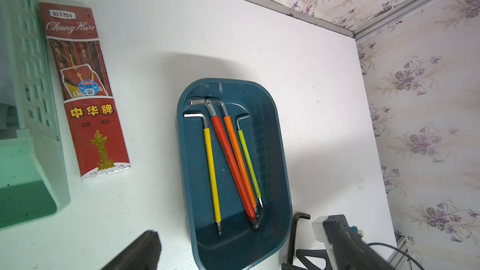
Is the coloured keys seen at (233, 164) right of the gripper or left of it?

left

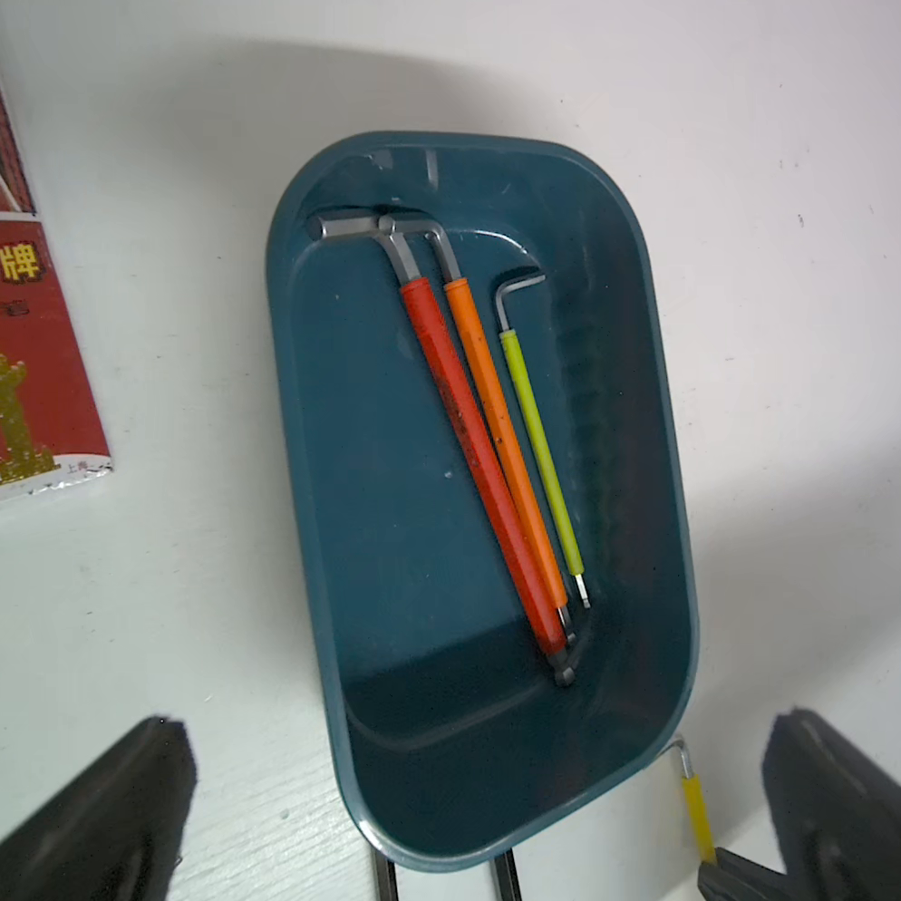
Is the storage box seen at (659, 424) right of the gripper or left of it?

right

